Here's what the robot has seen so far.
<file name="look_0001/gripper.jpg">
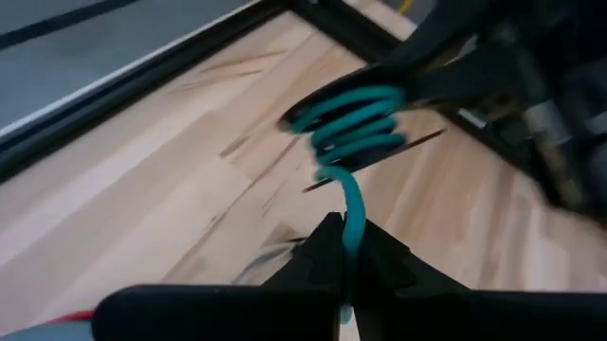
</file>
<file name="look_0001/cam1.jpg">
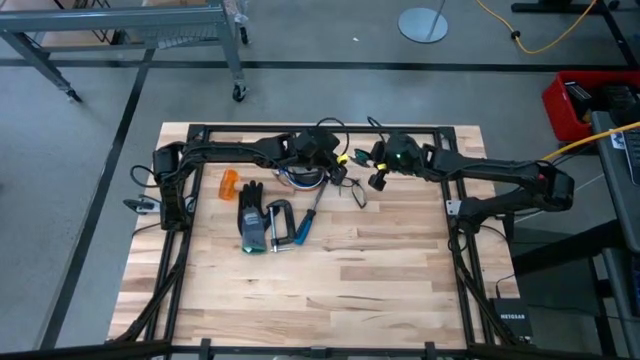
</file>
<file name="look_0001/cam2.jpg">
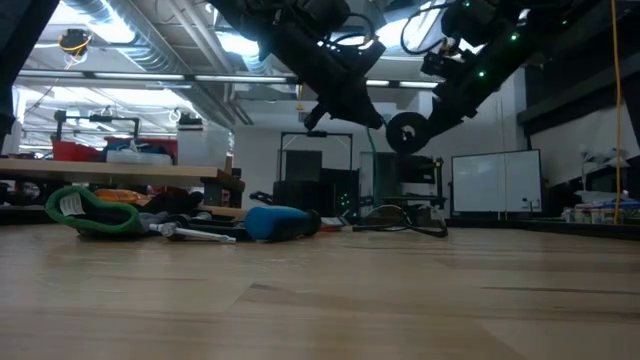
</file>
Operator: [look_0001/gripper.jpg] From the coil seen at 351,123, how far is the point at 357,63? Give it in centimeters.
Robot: 35.0 cm
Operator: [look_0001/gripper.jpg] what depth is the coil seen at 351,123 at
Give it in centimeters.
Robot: 12.4 cm
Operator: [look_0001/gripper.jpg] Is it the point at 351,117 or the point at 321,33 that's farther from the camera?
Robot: the point at 321,33
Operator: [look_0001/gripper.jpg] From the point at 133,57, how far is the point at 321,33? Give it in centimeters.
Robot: 121.8 cm
